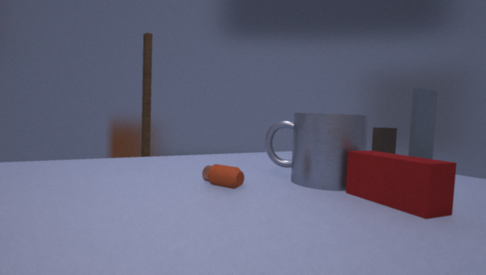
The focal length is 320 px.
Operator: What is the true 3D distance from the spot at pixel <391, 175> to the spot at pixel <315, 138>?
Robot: 9.3 cm
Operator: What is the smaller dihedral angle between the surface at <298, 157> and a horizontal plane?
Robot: 90°
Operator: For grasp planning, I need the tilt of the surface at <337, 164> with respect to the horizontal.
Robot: 90°
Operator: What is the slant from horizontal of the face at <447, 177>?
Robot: 90°
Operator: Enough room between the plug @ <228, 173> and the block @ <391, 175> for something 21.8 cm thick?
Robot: no
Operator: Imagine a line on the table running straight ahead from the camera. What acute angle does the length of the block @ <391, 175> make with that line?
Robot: 25°
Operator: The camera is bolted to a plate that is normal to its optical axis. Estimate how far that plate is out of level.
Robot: 86°
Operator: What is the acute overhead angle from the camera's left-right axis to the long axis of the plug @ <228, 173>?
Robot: 34°
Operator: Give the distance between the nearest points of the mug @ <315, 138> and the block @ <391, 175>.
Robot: 0.7 cm
